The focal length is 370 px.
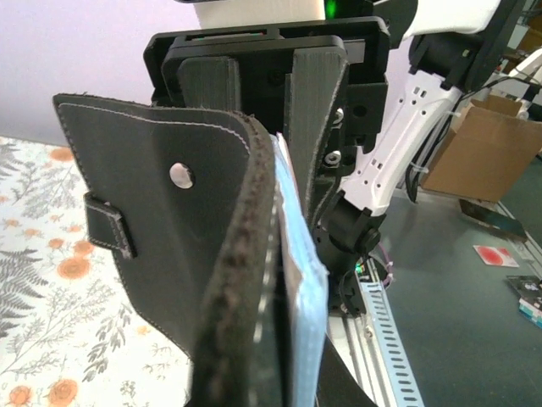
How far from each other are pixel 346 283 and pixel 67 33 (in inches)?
26.26

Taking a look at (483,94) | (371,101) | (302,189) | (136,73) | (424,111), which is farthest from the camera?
(483,94)

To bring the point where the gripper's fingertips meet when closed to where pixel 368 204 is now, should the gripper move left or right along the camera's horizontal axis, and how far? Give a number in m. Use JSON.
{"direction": "right", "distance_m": 0.134}

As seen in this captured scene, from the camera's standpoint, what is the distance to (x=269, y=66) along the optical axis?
0.457 ft

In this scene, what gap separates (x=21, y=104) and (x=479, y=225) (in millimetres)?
1038

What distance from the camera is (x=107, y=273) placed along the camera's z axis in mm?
520

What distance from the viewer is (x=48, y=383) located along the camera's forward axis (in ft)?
1.293

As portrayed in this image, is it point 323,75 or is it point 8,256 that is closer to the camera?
point 323,75

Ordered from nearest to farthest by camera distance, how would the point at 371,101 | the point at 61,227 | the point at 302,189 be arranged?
the point at 302,189 → the point at 371,101 → the point at 61,227

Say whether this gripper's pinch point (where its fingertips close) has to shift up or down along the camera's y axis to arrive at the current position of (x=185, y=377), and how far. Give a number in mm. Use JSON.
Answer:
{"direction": "down", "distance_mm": 172}

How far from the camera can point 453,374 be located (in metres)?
0.519

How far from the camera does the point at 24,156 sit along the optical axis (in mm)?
670

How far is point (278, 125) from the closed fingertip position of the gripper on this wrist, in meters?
0.092

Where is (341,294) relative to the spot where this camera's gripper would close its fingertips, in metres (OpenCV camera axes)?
(0.107, 0.107, 0.475)

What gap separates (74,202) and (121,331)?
0.864 ft

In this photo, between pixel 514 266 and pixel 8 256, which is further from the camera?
pixel 514 266

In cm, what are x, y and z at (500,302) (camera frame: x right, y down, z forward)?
(42.3, 18.1, 66.3)

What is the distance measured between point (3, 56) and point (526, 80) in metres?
1.031

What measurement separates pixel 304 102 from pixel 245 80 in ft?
0.109

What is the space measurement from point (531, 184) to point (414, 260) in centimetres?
316.5

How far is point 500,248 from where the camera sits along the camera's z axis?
0.803 meters

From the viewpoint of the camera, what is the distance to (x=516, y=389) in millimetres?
524

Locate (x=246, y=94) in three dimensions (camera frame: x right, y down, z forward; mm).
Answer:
(-10, -44, 148)

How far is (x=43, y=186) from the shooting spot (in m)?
0.623

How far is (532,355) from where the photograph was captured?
58.0cm

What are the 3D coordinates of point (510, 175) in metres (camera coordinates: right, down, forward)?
(0.603, -0.071, 0.909)
